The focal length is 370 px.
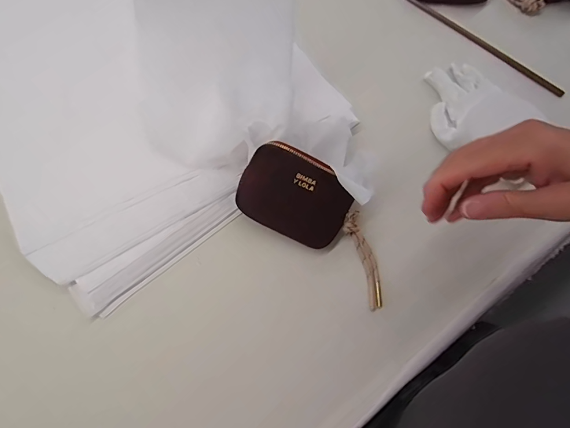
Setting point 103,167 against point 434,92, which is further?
point 434,92

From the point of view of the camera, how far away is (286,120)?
1.132ft

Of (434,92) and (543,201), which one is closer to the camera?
(543,201)

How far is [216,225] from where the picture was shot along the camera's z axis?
0.388 meters

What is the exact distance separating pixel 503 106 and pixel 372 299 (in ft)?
0.914

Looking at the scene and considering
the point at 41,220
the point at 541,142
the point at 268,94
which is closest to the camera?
the point at 541,142

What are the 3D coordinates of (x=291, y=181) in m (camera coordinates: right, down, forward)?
(0.007, -0.031, 0.352)

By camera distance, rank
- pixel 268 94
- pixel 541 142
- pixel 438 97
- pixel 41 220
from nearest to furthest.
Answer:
pixel 541 142 → pixel 268 94 → pixel 41 220 → pixel 438 97

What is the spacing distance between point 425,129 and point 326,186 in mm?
187

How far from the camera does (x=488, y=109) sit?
0.439 m

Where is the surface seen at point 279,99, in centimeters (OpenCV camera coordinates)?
(-0.5, -10.7, 34.2)

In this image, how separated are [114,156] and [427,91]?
388mm

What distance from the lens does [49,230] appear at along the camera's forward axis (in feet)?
1.236

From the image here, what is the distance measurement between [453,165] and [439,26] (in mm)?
338

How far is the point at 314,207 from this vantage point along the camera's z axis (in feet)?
1.193

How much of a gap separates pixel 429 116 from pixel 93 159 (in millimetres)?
400

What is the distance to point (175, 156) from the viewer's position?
39.9 cm

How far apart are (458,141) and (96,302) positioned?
1.396 ft

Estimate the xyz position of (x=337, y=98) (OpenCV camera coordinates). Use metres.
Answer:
(0.062, -0.138, 0.440)

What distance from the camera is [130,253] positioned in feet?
1.223

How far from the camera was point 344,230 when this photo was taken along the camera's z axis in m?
0.383

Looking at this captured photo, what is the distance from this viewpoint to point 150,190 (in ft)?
1.301

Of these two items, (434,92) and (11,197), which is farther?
(434,92)
